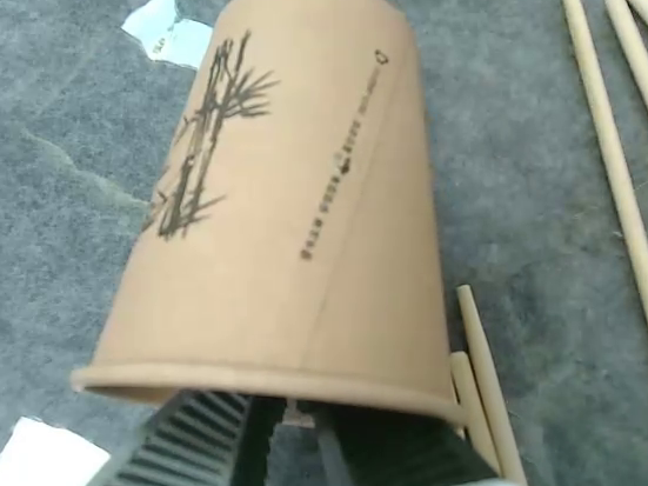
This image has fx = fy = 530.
| closest between point (449, 120) and the tipped cup located at (282, 210) | the tipped cup located at (282, 210) |
| closest to lens, point (381, 82) or point (52, 267) | point (381, 82) |
| estimated depth of point (135, 224) | 0.174 m |
| distance from camera to point (164, 447) | 0.086 m |
| farther one between point (585, 458) and point (331, 230) | point (585, 458) |
| point (52, 267) / point (585, 458) distance | 0.172 m |
| Distance (the tipped cup located at (282, 210), point (135, 224)) | 0.101 m |
